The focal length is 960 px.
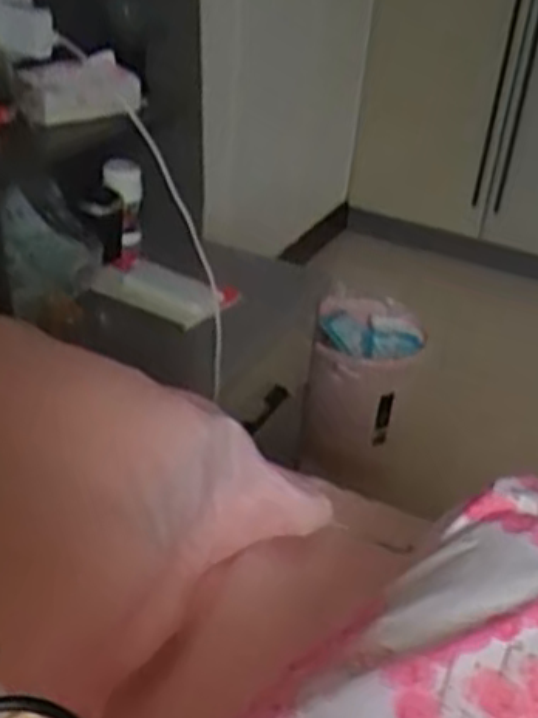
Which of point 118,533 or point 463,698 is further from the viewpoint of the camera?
point 118,533

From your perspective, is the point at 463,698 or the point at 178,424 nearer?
the point at 463,698

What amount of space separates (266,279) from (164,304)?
24.5 centimetres

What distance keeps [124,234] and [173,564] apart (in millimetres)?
837

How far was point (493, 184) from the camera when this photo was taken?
2.780m

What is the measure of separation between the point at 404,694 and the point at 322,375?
1269 millimetres

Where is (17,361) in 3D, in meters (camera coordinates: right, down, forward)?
(-0.212, 0.003, 0.822)

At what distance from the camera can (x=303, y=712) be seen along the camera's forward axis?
1.797 ft

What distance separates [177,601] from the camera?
771 millimetres

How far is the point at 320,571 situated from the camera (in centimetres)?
83.1

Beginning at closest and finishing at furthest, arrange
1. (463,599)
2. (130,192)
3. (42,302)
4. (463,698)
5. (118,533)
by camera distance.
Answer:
(463,698), (463,599), (118,533), (42,302), (130,192)

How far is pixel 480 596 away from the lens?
0.614m

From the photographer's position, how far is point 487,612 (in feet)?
1.978

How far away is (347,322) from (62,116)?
2.284 feet

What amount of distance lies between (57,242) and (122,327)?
0.158 meters

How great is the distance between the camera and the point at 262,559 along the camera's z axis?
81.7 cm

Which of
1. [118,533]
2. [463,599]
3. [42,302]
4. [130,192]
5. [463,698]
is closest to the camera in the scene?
[463,698]

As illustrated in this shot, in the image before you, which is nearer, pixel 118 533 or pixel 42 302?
pixel 118 533

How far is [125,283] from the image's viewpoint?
54.53 inches

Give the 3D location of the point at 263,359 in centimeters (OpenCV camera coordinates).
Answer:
(-0.8, 0.3, 151.9)

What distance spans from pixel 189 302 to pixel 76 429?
0.572 m

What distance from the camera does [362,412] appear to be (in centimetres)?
184.1

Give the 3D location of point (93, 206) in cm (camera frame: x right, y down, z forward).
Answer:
(-25.6, -22.0, 144.7)
